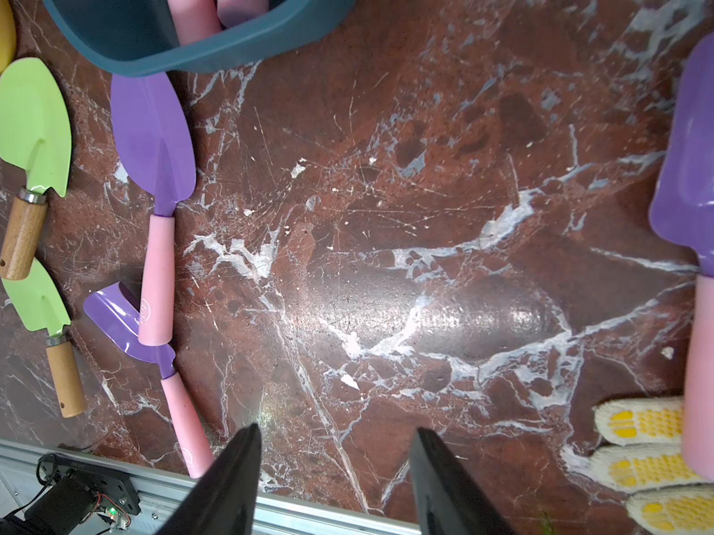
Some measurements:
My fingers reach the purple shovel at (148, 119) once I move 13 cm to the left, 8 cm up and 17 cm forward.
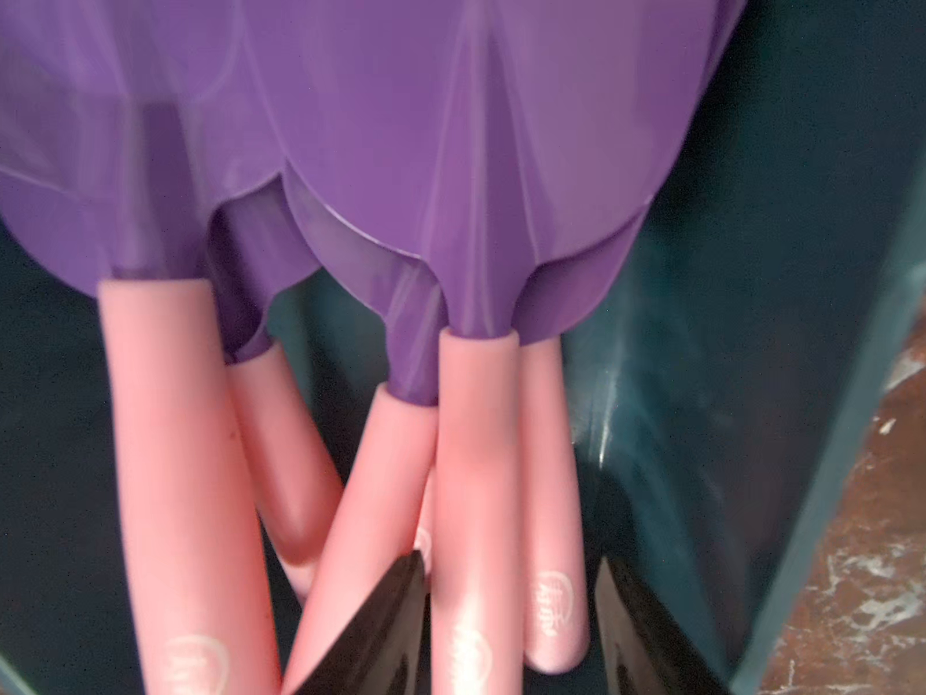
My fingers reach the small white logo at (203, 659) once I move 7 cm to the left, 0 cm down and 2 cm back.
